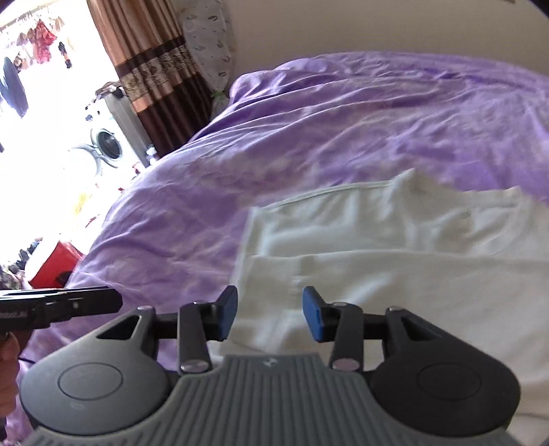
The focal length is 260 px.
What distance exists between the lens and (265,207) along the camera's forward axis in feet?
1.199

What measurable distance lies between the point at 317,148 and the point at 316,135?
0.031m

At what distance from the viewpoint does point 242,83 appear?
0.686m

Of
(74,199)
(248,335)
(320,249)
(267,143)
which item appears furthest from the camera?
(74,199)

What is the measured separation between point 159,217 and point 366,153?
33.9cm

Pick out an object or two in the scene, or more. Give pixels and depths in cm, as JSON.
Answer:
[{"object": "red box", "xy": [55, 264], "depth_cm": 83.1}, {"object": "folded sleeve", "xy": [395, 285], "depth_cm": 23.2}, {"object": "washing machine", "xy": [106, 144], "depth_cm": 173.0}, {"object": "brown curtain", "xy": [161, 75], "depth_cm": 121.4}, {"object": "bedspread", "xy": [343, 120], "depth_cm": 42.7}]

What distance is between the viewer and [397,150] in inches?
13.83

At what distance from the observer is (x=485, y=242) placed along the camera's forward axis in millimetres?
220

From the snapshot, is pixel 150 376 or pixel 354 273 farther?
pixel 354 273

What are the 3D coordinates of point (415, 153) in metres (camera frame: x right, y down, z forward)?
(0.221, -0.117, 0.335)

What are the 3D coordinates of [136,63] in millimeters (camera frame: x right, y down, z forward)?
(-751, -929, 1062)

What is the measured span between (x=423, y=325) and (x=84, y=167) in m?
2.637

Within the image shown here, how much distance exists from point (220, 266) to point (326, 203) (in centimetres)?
15.8

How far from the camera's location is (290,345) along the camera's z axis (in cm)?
21.9

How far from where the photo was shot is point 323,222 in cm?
30.7

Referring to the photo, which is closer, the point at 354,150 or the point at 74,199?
the point at 354,150

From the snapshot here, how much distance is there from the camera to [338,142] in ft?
1.302

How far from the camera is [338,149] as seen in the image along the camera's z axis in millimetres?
387
